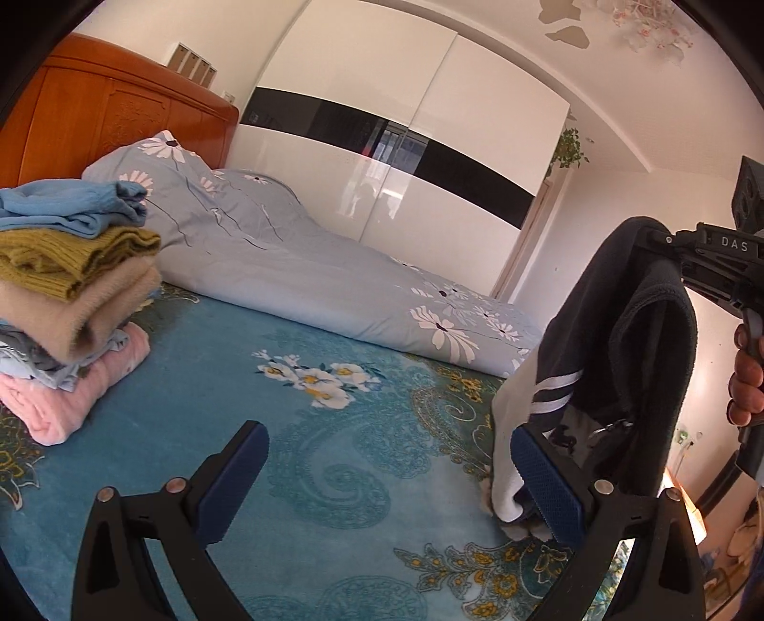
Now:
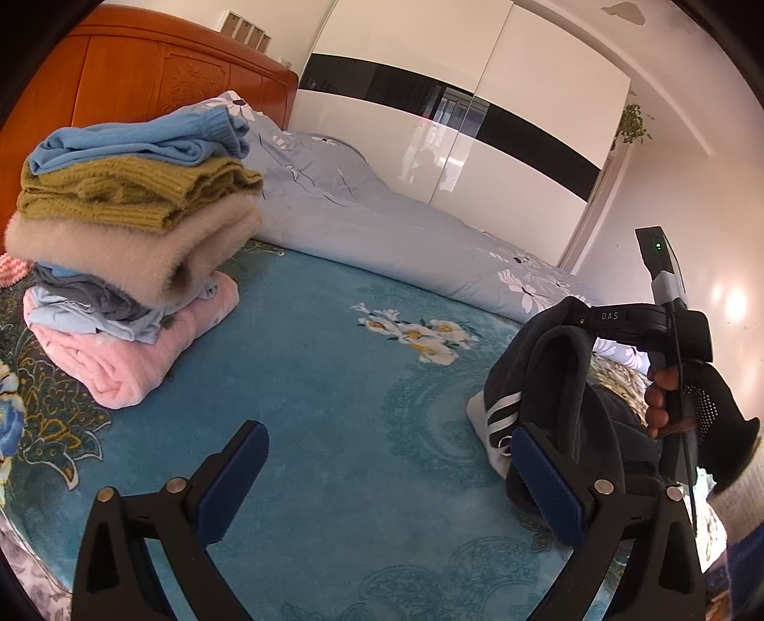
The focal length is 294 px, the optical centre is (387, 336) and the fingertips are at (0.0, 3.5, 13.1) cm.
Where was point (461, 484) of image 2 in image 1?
[337, 525]
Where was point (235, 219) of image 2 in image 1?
[130, 283]
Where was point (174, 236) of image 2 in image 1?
[76, 305]
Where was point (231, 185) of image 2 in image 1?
[129, 250]
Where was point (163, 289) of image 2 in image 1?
[70, 350]
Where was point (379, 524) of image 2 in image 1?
[254, 558]
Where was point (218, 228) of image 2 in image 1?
[113, 293]
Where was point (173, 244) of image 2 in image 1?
[75, 312]
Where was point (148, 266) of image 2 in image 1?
[59, 330]
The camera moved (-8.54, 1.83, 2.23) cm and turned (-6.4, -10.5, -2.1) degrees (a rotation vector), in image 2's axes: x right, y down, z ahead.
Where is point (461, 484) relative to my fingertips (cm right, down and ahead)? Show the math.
Same point in image 1: (337, 525)
Lens distortion: too large to triangulate
Depth ~ 27.3 cm
Right of the camera ~ 7.7 cm
Down from the camera ~ 15.4 cm
From the fingertips = (right, down, depth) - fingertips = (7.7, 15.4, 27.3) - (0.0, 3.5, 13.1) = (7.7, 11.9, 14.2) cm
Between the fingers? no
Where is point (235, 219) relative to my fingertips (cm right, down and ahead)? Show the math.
Same point in image 1: (130, 283)
Lens distortion: significant, but it mostly cancels in the depth
With the camera's turn undone = (130, 283) rotated by (6.4, 10.5, 2.1) degrees = (210, 250)
Disparity in y = 250 - 219 = 31 px
Pixels from centre = 250 - 336 = -86 px
Depth = (focal length * move down - pixels from centre * move ahead) / disparity = (294 * 1.83 - (-86) * 2.23) / 31 = (538.02 - (-191.78)) / 31 = 729.8 / 31 = 23.5 cm
Right of the camera ~ -14.3 cm
Down from the camera ~ -11.0 cm
From the fingertips = (right, down, depth) - fingertips = (-14.3, -11.0, 23.5) - (0.0, 3.5, 13.1) = (-14.3, -14.5, 10.4) cm
Between the fingers? no
